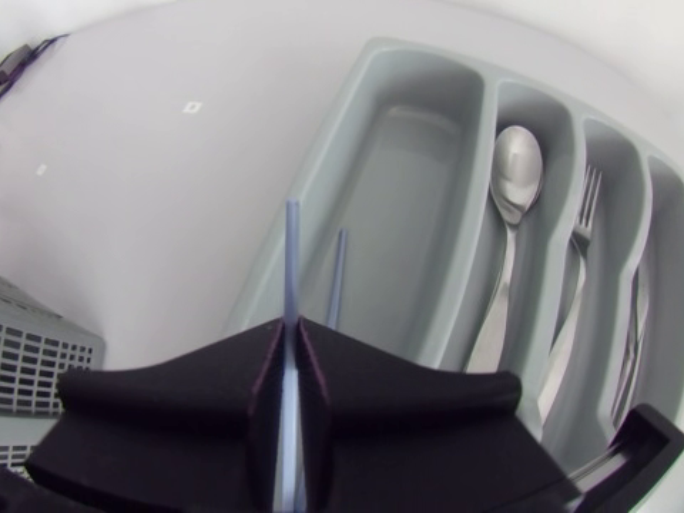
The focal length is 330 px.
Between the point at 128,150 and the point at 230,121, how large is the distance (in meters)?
0.110

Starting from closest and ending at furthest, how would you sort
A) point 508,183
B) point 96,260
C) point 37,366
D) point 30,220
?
1. point 37,366
2. point 508,183
3. point 96,260
4. point 30,220

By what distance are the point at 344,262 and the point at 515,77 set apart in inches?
6.66

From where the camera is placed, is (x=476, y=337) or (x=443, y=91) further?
(x=443, y=91)

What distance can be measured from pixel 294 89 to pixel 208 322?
0.206m

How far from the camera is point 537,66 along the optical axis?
0.256 meters

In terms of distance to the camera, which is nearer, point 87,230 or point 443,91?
point 443,91

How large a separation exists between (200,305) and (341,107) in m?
0.150

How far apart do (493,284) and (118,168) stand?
1.053ft

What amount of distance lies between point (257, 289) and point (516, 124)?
20.1 cm

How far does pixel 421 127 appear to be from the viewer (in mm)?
224

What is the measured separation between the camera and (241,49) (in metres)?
0.290

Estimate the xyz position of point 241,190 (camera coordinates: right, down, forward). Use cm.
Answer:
(-7.1, -4.8, 22.1)

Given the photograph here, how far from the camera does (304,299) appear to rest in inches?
7.32

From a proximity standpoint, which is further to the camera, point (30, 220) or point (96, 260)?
point (30, 220)

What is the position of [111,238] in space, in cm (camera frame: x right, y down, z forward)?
(-18.7, -1.3, 21.6)

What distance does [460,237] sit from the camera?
0.140 meters

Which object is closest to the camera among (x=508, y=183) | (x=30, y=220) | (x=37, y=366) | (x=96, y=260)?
(x=37, y=366)

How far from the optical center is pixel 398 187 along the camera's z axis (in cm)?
21.0

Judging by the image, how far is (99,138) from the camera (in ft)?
0.868

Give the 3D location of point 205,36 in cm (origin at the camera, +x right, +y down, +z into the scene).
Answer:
(-16.3, -28.0, 31.4)

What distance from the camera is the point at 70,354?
144mm

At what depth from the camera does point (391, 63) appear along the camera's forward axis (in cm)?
19.0
